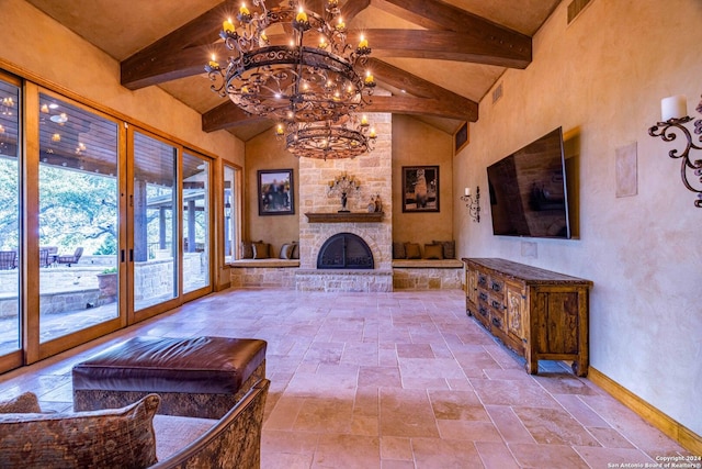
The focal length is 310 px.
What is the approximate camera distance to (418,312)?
477cm

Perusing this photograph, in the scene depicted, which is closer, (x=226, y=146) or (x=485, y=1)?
(x=485, y=1)

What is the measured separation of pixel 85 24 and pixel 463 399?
5.12m

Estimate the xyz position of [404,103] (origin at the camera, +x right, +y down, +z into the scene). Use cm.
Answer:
(94, -232, 557)

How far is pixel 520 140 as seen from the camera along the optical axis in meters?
3.86

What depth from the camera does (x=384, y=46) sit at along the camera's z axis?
3.76 m

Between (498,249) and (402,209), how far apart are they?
3.44 meters

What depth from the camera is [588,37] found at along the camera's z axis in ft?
8.58

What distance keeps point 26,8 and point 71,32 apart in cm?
43

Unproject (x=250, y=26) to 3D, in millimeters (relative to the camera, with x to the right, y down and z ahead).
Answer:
(-790, -1632, 2471)

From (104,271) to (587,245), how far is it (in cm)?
525

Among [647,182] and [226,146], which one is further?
[226,146]

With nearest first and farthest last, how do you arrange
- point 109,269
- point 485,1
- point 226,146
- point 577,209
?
point 577,209
point 485,1
point 109,269
point 226,146

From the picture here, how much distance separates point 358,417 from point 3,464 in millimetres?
1837

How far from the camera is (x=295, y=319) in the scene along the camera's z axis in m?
4.49

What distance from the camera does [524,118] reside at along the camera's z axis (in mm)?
3740

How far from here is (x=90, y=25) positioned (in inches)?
132

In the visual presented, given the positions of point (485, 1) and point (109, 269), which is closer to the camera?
point (485, 1)

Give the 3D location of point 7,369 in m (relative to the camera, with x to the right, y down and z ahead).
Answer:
(-3.09, 1.21, 2.82)

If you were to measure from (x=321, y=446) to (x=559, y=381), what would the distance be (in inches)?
80.5

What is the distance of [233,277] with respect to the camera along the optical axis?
7012 mm

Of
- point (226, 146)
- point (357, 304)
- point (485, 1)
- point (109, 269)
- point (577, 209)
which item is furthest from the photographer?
point (226, 146)

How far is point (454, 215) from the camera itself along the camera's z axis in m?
7.56
